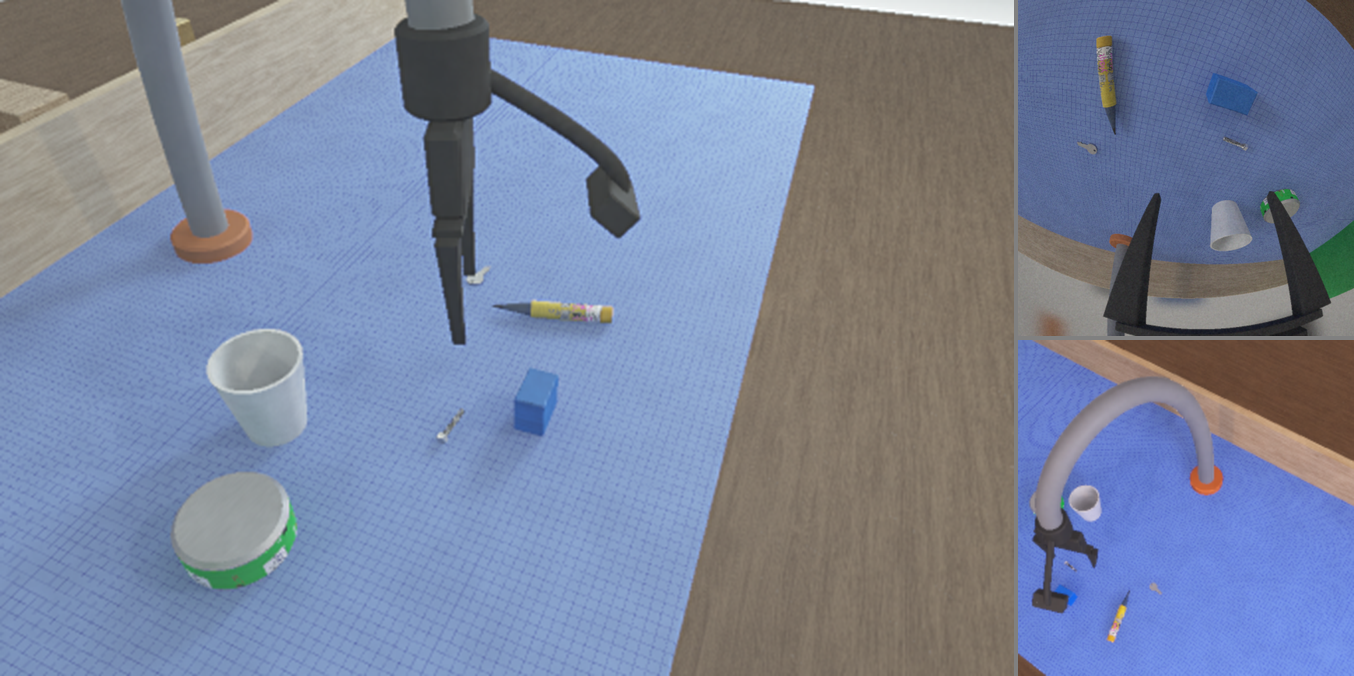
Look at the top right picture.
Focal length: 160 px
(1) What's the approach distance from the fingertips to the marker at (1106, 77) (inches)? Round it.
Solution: 3 in
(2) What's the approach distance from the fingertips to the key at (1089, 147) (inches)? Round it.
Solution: 4 in
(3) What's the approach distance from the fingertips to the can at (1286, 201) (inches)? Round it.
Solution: 3 in
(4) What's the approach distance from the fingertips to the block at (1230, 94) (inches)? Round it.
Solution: 3 in
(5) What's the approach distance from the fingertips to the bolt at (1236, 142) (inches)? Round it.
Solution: 4 in
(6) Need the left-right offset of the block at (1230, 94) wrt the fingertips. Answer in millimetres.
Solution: right: 17 mm
